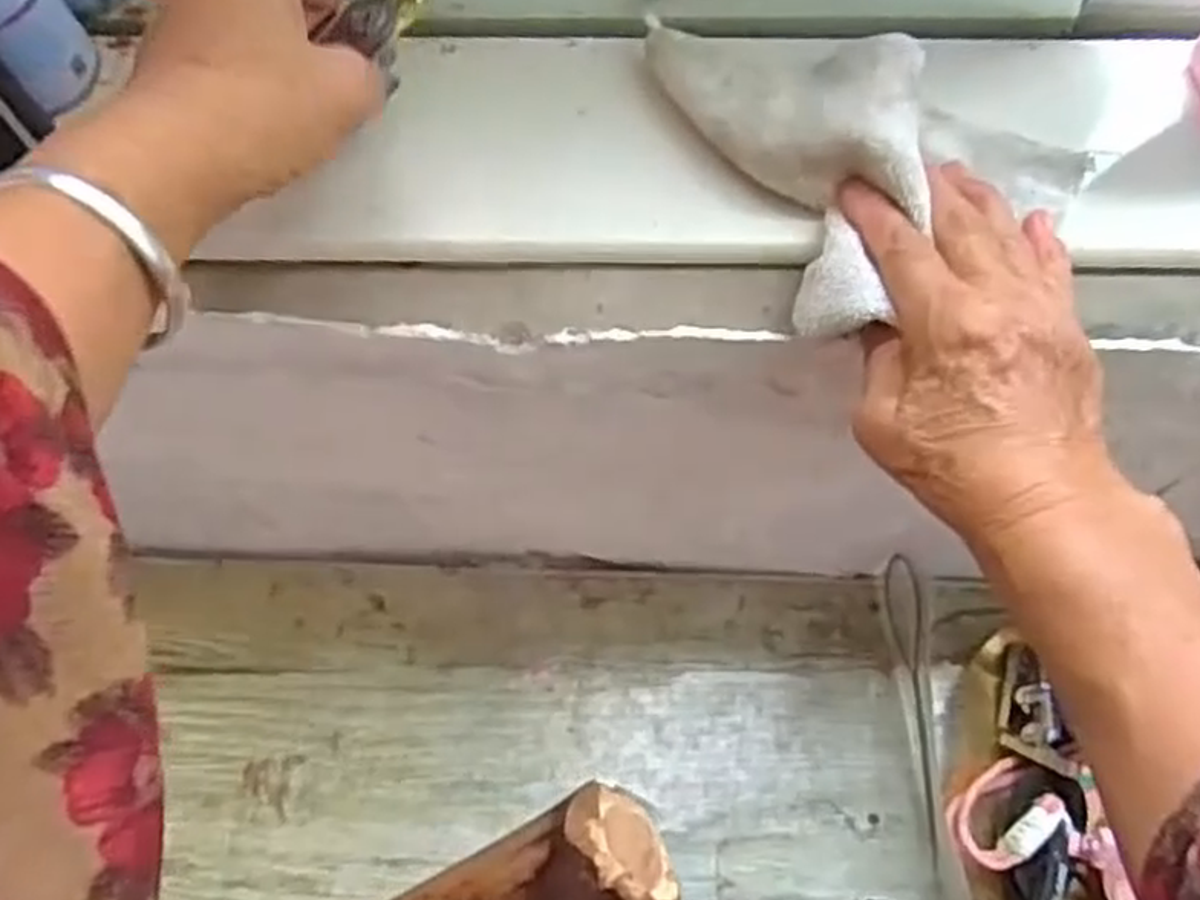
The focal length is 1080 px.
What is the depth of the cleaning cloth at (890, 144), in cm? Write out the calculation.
Edges: (649, 27), (1093, 172)
Real size ≈ 18.6 cm
Size in pixels = √((1093 - 649)² + (172 - 27)²) = 467 px
Depth = focal length · real size / size in pixels = 1080 · 18.6 / 467 = 43.0 cm
